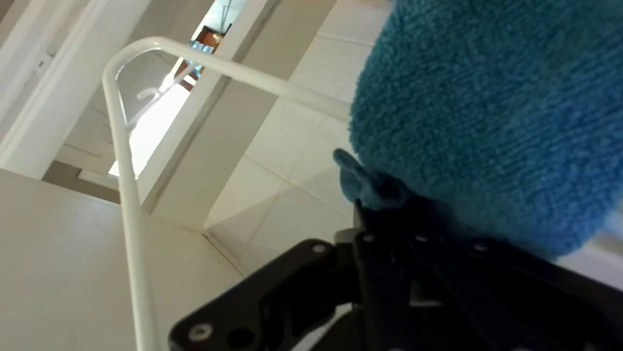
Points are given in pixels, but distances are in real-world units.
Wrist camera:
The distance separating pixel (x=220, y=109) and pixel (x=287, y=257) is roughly 583 millimeters.
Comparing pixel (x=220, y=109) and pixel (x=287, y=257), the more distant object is pixel (x=220, y=109).
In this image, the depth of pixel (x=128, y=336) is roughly 229 millimeters.
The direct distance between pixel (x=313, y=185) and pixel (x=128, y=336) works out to 285 millimeters.
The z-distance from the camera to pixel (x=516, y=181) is 104 millimeters.
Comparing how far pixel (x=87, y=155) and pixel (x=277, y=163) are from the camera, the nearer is pixel (x=277, y=163).
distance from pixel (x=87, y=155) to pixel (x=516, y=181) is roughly 3141 millimeters
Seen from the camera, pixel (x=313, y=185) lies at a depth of 471 millimeters.
